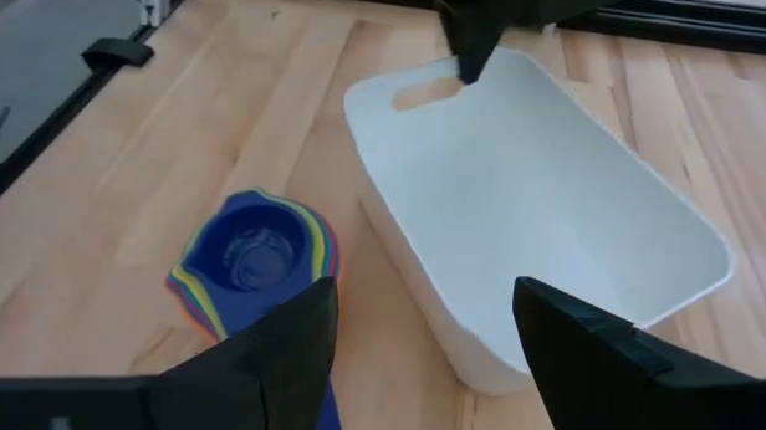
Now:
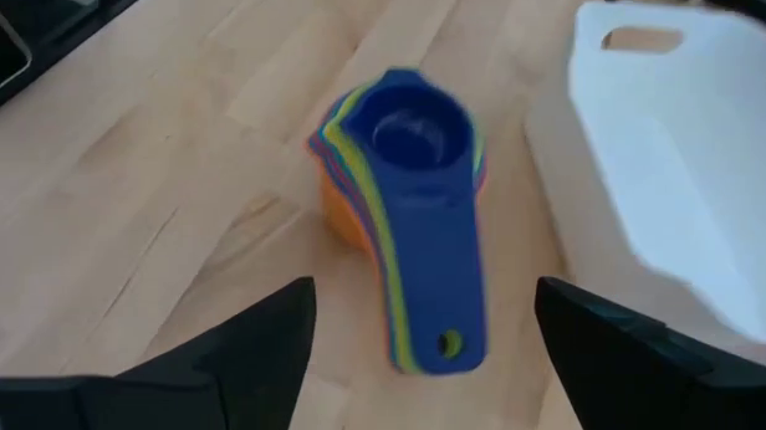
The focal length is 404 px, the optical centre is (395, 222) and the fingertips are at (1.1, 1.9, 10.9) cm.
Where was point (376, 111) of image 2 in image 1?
[219, 241]
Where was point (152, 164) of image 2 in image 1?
[47, 326]
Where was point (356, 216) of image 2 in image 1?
[213, 340]
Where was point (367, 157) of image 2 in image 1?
[207, 288]
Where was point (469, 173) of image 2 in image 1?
[307, 278]
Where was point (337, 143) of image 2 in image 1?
[185, 280]
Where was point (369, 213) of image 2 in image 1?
[219, 336]
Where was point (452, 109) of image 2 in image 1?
[290, 217]
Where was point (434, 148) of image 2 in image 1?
[285, 257]
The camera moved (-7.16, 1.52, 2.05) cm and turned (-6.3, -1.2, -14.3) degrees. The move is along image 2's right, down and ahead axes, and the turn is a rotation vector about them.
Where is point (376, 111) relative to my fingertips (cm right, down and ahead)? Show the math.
In image 1: (219, 241)
Lens distortion: small
Without the rotation = (219, 241) rotated by (6.3, 1.2, 14.3) degrees = (234, 154)
Disparity in x = 234 − 376 = -142 px
Pixels from centre = 234 − 395 = -161 px
Depth = (focal length × move right − pixels from centre × move ahead) / disparity = (404 × (-7.16) − (-161) × 2.05) / (-142) = (-2892.64 − (-330.05)) / (-142) = -2562.59 / (-142) = 18.0 cm
Right of the camera = (x − centre x) × depth / focal length = (376 − 395) × 18.0 / 404 = -0.8 cm
Down from the camera = (y − centre y) × depth / focal length = (111 − 222) × 18.0 / 404 = -4.9 cm
From the fingertips = (right, down, depth) − fingertips = (-0.8, -4.9, 18.0) − (1.1, 1.9, 10.9) = (-1.9, -6.8, 7.1) cm
Would closing now pinch that exact spot? no
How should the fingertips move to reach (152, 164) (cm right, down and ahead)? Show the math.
In image 1: (47, 326)
Lens distortion: small
Without the rotation = (47, 326) rotated by (6.3, 1.2, 14.3) degrees = (56, 194)
Disparity in x = 56 − 152 = -96 px
Pixels from centre = 56 − 395 = -339 px
Depth = (focal length × move right − pixels from centre × move ahead) / disparity = (404 × (-7.16) − (-339) × 2.05) / (-96) = (-2892.64 − (-694.95)) / (-96) = -2197.69 / (-96) = 22.9 cm
Right of the camera = (x − centre x) × depth / focal length = (152 − 395) × 22.9 / 404 = -13.8 cm
Down from the camera = (y − centre y) × depth / focal length = (164 − 222) × 22.9 / 404 = -3.3 cm
From the fingertips = (right, down, depth) − fingertips = (-13.8, -3.3, 22.9) − (1.1, 1.9, 10.9) = (-14.9, -5.2, 12.0) cm
Would closing now pinch that exact spot? no
